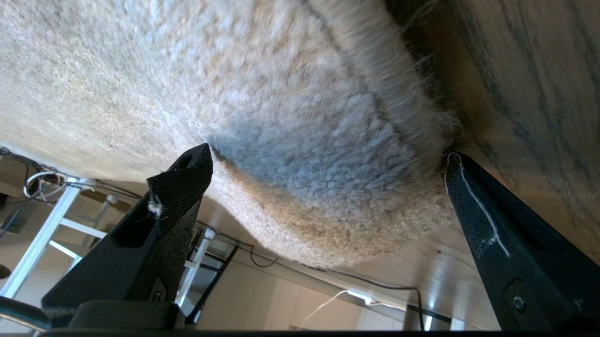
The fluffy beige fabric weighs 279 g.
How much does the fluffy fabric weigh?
The fluffy fabric weighs 279 g.
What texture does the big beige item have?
Soft and fuzzy
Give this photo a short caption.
Gripper over a fluffy beige fabric
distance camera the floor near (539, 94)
About 8.0 cm.
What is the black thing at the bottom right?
A gripper finger
